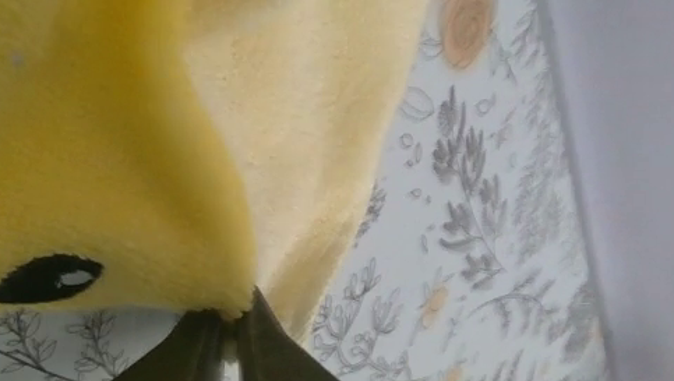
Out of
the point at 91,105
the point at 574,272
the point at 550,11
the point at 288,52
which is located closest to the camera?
the point at 91,105

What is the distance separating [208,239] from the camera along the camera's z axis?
0.124 metres

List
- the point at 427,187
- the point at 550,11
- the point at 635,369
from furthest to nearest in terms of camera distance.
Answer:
the point at 635,369 → the point at 550,11 → the point at 427,187

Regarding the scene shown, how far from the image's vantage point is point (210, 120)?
127 mm

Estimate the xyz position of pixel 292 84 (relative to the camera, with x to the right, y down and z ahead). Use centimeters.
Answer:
(-1.1, -2.5, 14.6)

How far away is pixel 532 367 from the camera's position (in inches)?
14.44

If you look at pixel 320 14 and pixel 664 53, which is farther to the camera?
pixel 664 53

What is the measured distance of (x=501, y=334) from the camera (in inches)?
12.22

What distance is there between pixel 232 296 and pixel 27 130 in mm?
53

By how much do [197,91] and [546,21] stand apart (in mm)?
160

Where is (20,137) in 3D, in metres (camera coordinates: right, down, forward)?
(-0.057, -0.010, 0.101)

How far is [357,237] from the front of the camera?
189mm

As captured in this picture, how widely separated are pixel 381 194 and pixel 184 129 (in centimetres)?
8.6

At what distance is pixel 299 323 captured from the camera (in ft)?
0.561

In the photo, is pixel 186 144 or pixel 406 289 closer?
pixel 186 144

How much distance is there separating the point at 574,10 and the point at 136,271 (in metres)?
0.194

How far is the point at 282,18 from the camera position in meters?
0.139

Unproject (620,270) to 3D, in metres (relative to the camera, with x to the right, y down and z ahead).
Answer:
(0.166, 0.048, 0.387)

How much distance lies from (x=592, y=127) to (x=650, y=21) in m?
0.065

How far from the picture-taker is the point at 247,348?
9.9 cm

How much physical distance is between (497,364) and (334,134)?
209 millimetres

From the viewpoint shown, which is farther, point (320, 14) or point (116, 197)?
point (320, 14)

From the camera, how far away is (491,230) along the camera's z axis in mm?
261
